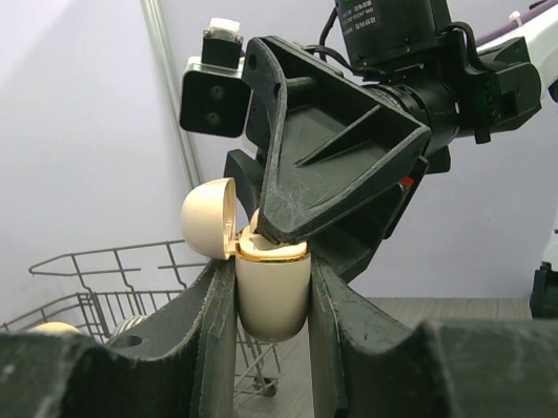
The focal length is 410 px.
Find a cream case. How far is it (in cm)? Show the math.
Pixel: (272, 271)
Edges: (206, 183), (302, 325)
Apparent size = sqrt((302 - 206)**2 + (325 - 183)**2) = 171 px
True size ~ 5.0 cm
Distance from the camera = focal length * true size / apparent size = 410 * 5.0 / 171 = 12.0 cm
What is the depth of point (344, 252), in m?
0.196
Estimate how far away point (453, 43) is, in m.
0.263
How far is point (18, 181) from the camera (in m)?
0.700
